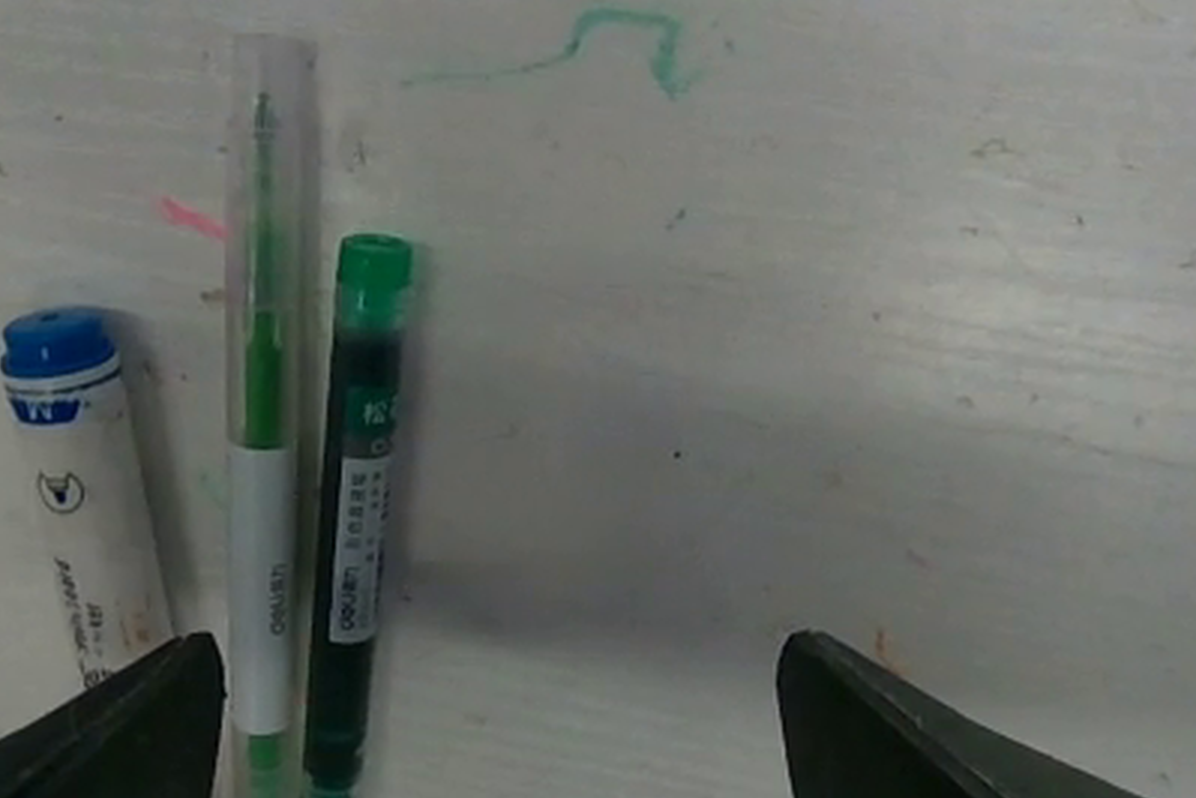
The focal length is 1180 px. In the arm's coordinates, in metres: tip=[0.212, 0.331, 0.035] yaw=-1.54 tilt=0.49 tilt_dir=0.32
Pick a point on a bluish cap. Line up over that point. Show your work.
Bluish cap: pixel (49, 343)
Going straight down, the gripper lands at: (524, 543)
Offset right in the image ≈ -0.061 m
Offset up in the image ≈ 0.031 m
Image right, in the arm's axes = (cos(yaw), sin(yaw)) = (cos(-1.54), sin(-1.54)) = (0.031, -1.000)
Image up, in the arm's axes = (-sin(yaw), cos(yaw)) = (1.000, 0.031)
Move = offset right * image right + offset up * image up = -0.061 * (0.031, -1.000) + 0.031 * (1.000, 0.031) = (0.029, 0.062) m
Target = tip + move = (0.212, 0.331) + (0.029, 0.062) = (0.241, 0.393) m
Length of the move = sqrt(0.029^2 + 0.062^2) = 0.068 m
Lined up before moving (within 0.02 m)? 0.068 >= 0.02, so no
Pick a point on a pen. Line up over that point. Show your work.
Pen: pixel (376, 262)
Going straight down, the gripper lands at: (524, 543)
Offset right in the image ≈ -0.019 m
Offset up in the image ≈ 0.042 m
Image right, in the arm's axes = (cos(yaw), sin(yaw)) = (cos(-1.54), sin(-1.54)) = (0.031, -1.000)
Image up, in the arm's axes = (-sin(yaw), cos(yaw)) = (1.000, 0.031)
Move = offset right * image right + offset up * image up = -0.019 * (0.031, -1.000) + 0.042 * (1.000, 0.031) = (0.041, 0.020) m
Target = tip + move = (0.212, 0.331) + (0.041, 0.020) = (0.253, 0.351) m
Length of the move = sqrt(0.041^2 + 0.020^2) = 0.046 m
Lined up before moving (within 0.02 m)? 0.046 >= 0.02, so no
